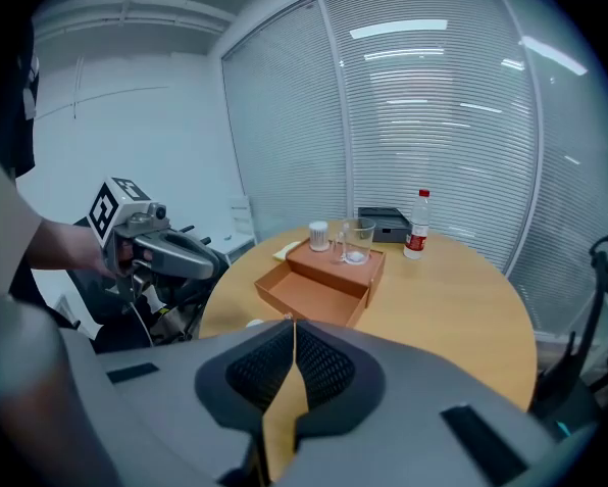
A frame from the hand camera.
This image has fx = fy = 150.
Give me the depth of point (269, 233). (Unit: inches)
60.8 in.
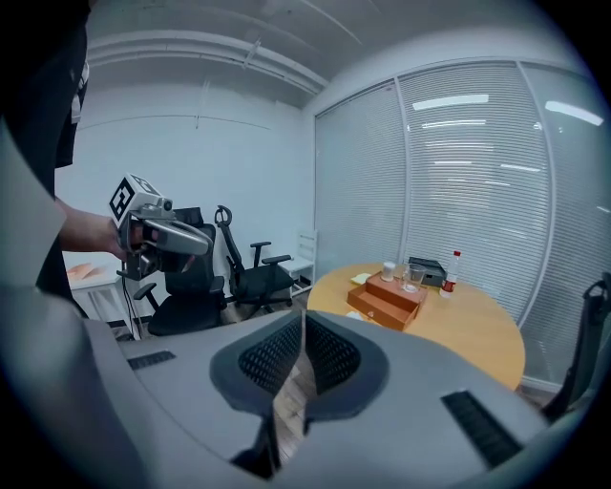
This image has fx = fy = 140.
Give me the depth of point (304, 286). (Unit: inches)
79.3 in.
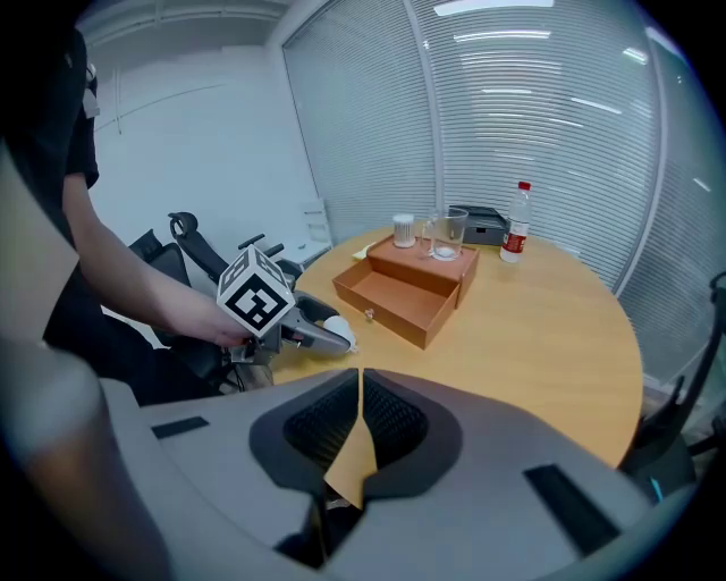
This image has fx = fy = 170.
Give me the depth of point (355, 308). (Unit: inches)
15.0 in.
